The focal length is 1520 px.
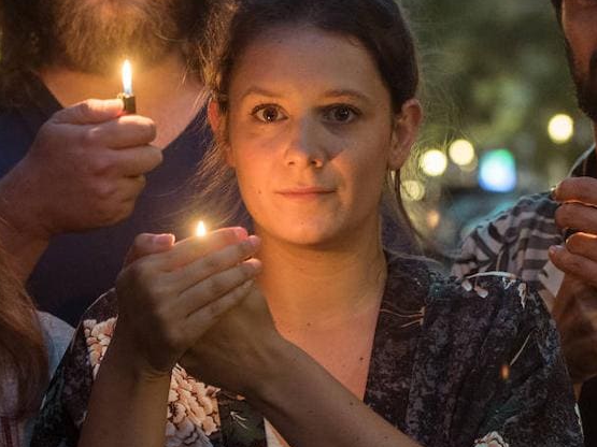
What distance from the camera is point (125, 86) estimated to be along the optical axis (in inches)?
117

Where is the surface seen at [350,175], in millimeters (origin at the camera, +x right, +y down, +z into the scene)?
(99, -92, 2905)

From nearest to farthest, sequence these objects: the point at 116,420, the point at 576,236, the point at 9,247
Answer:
the point at 116,420
the point at 576,236
the point at 9,247

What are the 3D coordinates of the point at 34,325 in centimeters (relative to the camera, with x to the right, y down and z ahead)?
(-58, 22, 335)

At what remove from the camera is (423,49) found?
3.77 metres

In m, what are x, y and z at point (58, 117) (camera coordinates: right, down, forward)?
(-0.55, -0.24, 3.48)

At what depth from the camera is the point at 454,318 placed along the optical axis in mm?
2939

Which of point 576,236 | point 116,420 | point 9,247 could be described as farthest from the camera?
point 9,247

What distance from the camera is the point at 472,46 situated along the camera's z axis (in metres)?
30.6

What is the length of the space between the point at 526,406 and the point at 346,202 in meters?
0.51

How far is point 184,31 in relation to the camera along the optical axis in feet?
14.0

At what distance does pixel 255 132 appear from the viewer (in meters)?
2.94

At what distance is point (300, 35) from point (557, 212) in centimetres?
64

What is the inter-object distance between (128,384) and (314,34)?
2.73ft

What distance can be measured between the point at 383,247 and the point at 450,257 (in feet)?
2.84

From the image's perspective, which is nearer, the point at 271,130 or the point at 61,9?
the point at 271,130

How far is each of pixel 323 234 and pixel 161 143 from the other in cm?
138

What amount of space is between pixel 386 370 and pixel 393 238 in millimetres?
839

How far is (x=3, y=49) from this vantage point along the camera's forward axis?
4477mm

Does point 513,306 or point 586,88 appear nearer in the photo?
point 513,306

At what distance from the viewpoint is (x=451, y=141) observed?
15.2ft

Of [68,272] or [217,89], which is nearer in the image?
[217,89]

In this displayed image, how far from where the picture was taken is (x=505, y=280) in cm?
298
